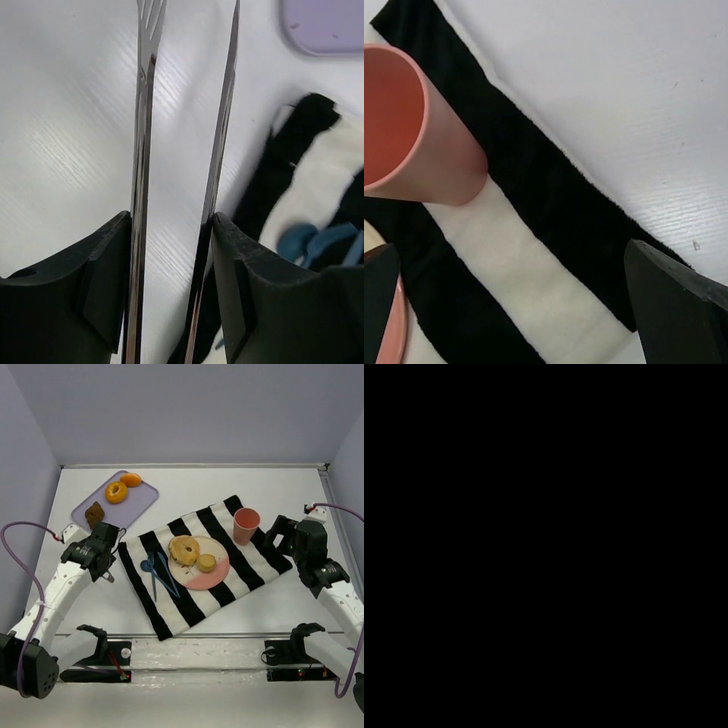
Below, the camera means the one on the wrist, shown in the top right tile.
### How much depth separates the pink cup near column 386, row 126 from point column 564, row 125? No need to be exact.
The depth gap between the pink cup near column 386, row 126 and the farther point column 564, row 125 is 5 cm.

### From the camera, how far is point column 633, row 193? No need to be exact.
Point column 633, row 193 appears at a camera distance of 30 cm.

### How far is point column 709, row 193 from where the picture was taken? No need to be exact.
Point column 709, row 193 appears at a camera distance of 29 cm.

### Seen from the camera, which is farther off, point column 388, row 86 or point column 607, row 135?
Comparing point column 388, row 86 with point column 607, row 135, the object at greater depth is point column 607, row 135.

